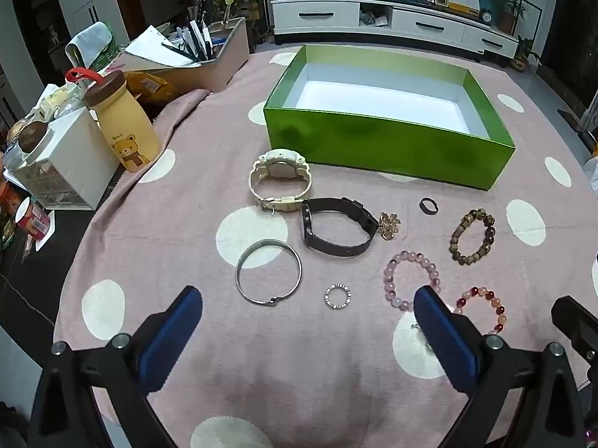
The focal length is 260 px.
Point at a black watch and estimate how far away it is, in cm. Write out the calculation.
Pixel: (354, 210)
Endpoints: (303, 227), (378, 226)
Size in the image = sqrt((378 - 303)^2 + (227 - 226)^2) = 75 px
Physical size ≈ 6.9 cm
Depth = focal length * physical size / size in the image = 260 * 6.9 / 75 = 23.9 cm
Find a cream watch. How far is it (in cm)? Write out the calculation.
Pixel: (279, 162)
Endpoints: (280, 148), (280, 210)
Size in the image = 210 - 148 = 62 px
Physical size ≈ 6.2 cm
Depth = focal length * physical size / size in the image = 260 * 6.2 / 62 = 26.0 cm
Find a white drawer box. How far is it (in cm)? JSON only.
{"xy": [298, 13], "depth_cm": 138.5}
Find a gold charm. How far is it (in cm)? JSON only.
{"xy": [389, 223], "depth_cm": 23.5}
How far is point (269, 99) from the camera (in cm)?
25.6
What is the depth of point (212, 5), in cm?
132.7
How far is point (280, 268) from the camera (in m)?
0.230
